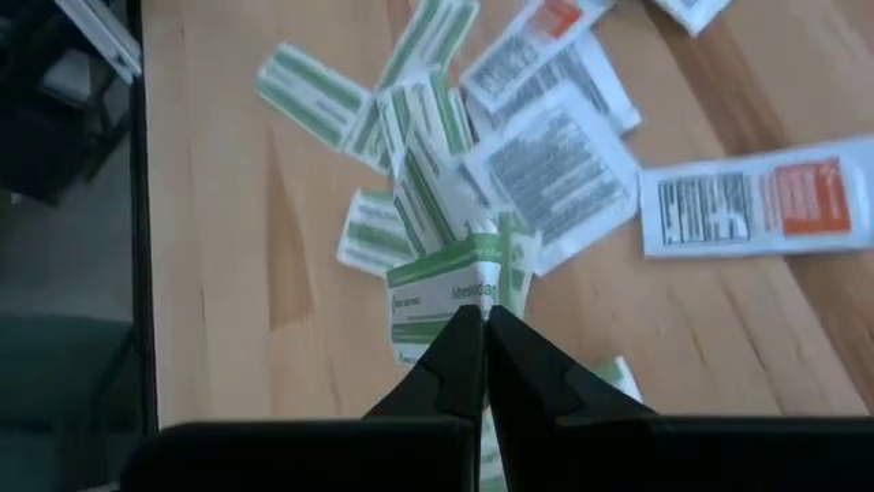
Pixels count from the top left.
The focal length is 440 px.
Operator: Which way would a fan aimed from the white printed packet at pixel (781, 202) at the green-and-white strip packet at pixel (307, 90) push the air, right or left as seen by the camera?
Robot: left
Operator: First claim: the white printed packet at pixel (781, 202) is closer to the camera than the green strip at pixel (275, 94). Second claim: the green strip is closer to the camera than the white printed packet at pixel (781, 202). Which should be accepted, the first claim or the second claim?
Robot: the first claim
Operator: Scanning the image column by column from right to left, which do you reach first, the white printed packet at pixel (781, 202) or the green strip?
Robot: the white printed packet
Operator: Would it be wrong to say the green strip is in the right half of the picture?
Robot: yes
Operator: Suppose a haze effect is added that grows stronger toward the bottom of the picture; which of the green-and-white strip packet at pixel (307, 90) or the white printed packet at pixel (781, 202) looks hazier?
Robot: the white printed packet
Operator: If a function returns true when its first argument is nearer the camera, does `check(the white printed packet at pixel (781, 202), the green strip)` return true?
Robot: yes
